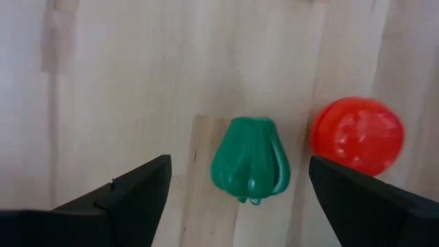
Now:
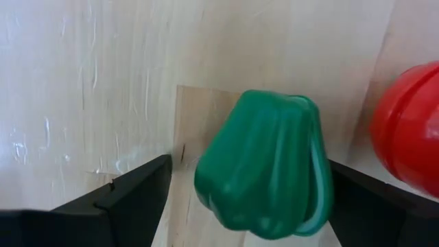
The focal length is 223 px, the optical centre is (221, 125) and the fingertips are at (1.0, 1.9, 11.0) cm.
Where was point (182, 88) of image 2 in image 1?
[196, 116]
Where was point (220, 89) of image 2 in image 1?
[220, 116]
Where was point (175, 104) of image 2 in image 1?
[191, 126]
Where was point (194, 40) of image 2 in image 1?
[203, 88]
